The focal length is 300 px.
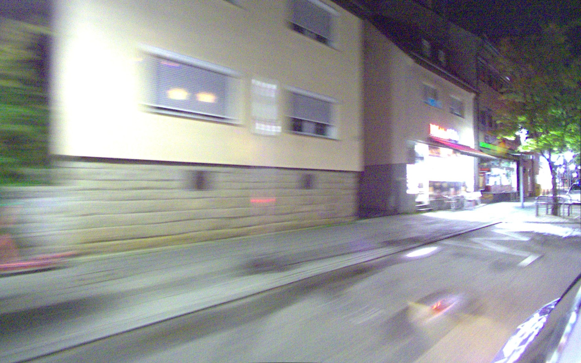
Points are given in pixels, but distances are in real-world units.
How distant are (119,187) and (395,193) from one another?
11444 millimetres

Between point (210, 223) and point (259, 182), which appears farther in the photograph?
point (259, 182)

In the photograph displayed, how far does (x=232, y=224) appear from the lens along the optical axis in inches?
297

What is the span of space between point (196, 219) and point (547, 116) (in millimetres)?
14559

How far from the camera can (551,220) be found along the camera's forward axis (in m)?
11.0

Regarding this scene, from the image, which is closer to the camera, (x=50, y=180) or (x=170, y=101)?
(x=50, y=180)

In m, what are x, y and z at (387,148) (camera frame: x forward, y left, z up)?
(14.08, -4.74, 1.34)

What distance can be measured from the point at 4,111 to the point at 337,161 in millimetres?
8250

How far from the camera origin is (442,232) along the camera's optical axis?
27.2 ft

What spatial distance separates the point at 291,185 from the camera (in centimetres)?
875

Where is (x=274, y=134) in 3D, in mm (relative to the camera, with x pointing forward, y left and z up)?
(8352, 337, 1176)

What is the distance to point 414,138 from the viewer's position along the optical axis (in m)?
13.6

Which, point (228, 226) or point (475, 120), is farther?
point (475, 120)

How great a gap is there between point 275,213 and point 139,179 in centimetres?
363

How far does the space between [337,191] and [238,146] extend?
4.00 m

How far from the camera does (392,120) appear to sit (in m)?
13.9

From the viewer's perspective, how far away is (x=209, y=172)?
7.19 metres

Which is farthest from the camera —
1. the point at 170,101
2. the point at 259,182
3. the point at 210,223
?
the point at 259,182

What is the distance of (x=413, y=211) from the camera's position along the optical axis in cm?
1322

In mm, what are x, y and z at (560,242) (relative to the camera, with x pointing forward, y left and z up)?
(7149, -6515, -1477)

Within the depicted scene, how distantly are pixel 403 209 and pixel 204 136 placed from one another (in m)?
9.88

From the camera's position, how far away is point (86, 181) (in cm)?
558

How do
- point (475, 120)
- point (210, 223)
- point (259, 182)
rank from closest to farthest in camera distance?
point (210, 223) < point (259, 182) < point (475, 120)
